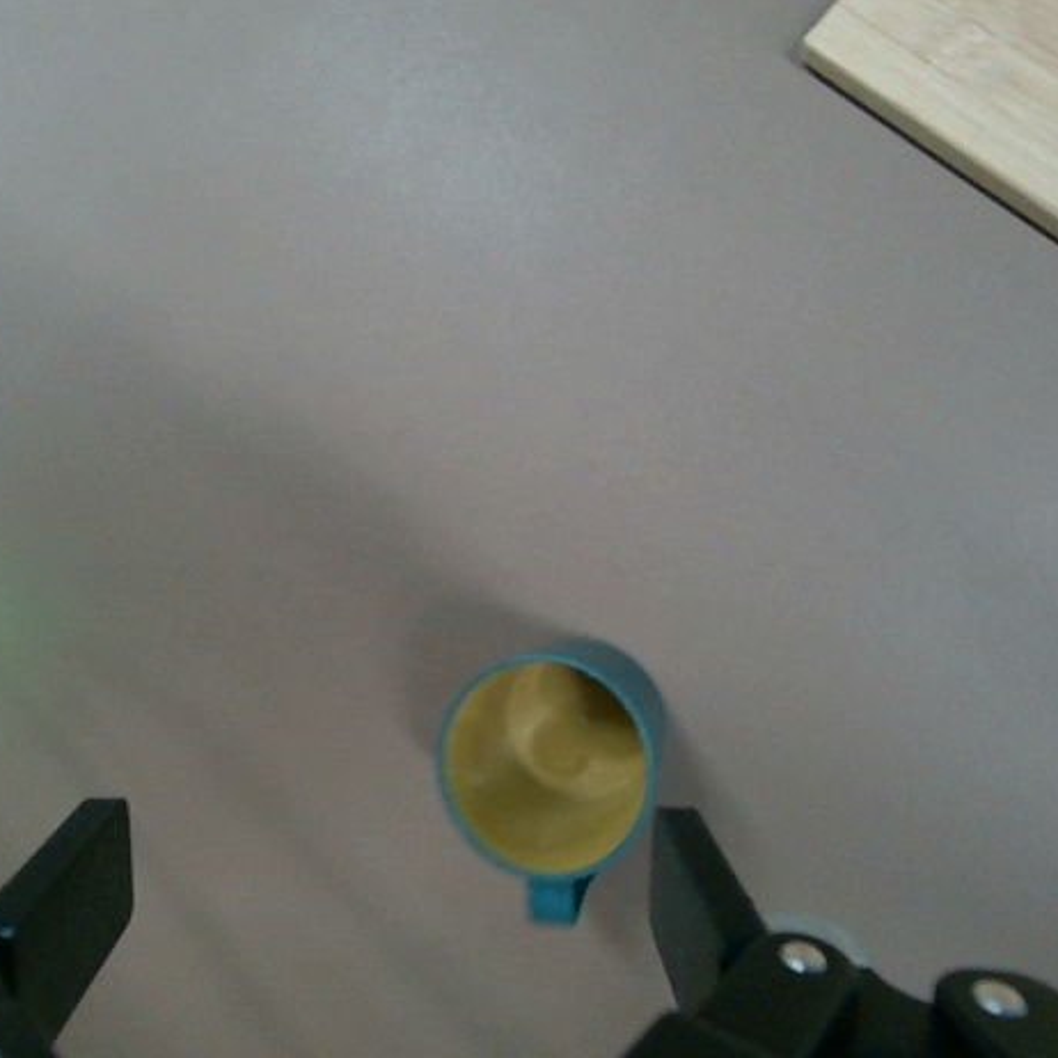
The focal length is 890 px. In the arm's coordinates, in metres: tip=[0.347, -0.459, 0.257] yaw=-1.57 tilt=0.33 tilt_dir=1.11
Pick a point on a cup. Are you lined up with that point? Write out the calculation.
Cup: at (550, 738)
Where the gripper would land: (589, 683)
Gap right in the picture ≈ -0.017 m
Gap up in the picture ≈ -0.024 m
Picture right, in the arm's axes = (cos(yaw), sin(yaw)) = (cos(-1.57), sin(-1.57)) = (0.001, -1.000)
Picture up, in the arm's axes = (-sin(yaw), cos(yaw)) = (1.000, 0.001)
Move = gap right × picture right + gap up × picture up = -0.017 × (0.001, -1.000) + (-0.024) × (1.000, 0.001) = (-0.024, 0.017) m
New position = tip + move = (0.347, -0.459) + (-0.024, 0.017) = (0.323, -0.442) m
Distance to move = √((-0.024)² + 0.017²) = 0.029 m
Lined up (within 0.02 m)? 0.029 ≥ 0.02, so no
